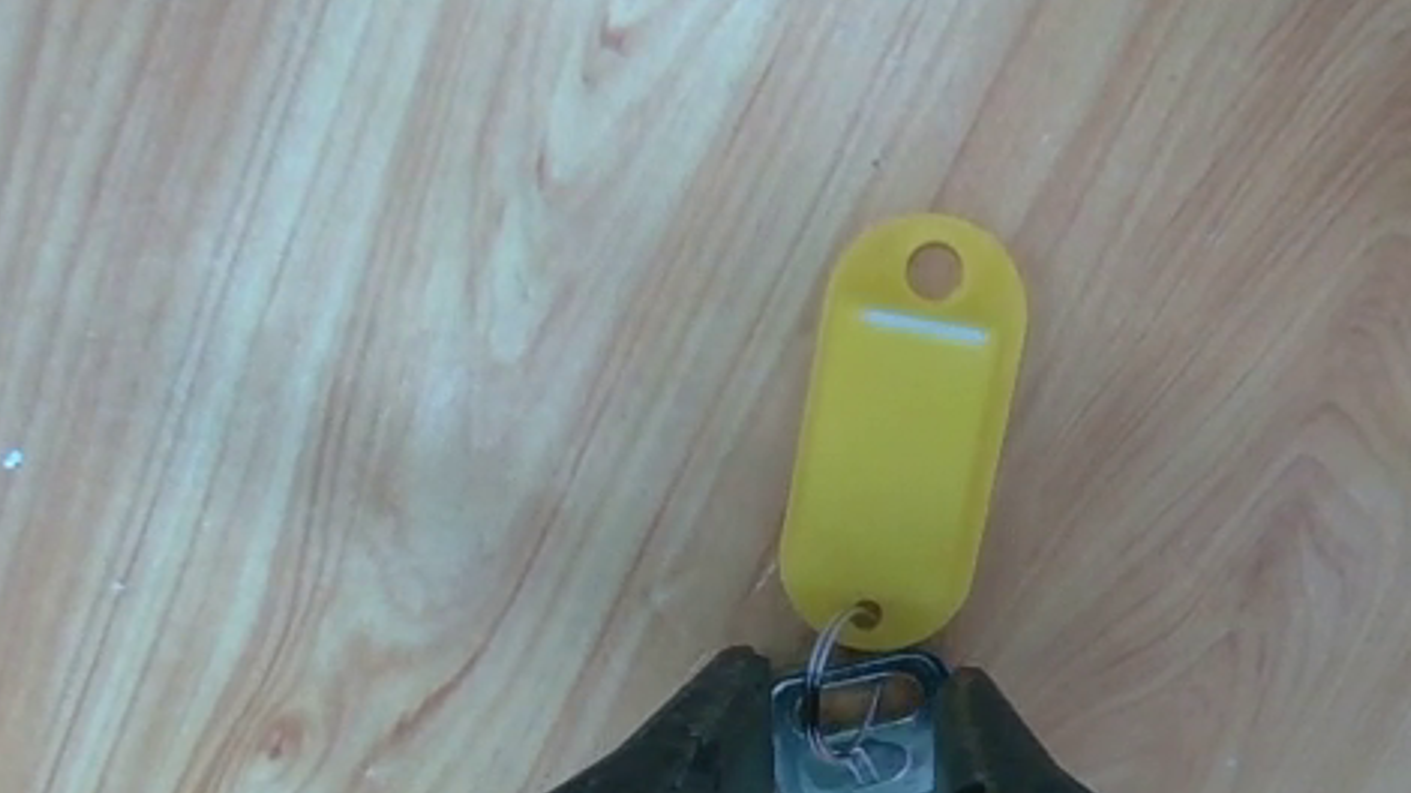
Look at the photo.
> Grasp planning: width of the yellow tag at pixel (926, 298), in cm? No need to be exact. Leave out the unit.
2
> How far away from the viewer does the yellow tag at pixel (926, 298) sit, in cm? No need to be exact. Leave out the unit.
14
